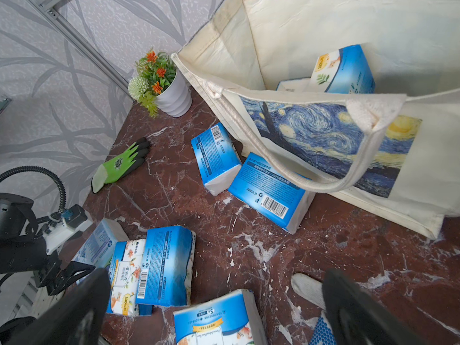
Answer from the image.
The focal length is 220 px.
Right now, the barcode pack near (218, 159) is 38 cm from the gripper tips.
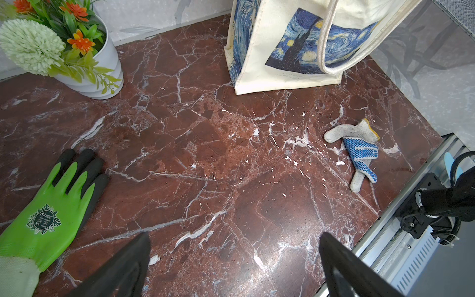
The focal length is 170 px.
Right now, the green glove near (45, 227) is 38 cm from the gripper tips.
